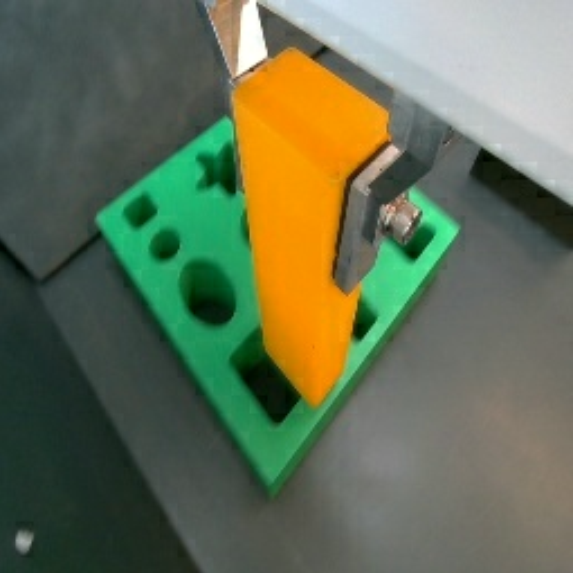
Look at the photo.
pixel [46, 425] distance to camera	21.5 cm
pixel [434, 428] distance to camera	29.1 cm
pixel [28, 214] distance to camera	32.4 cm
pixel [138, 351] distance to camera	31.2 cm
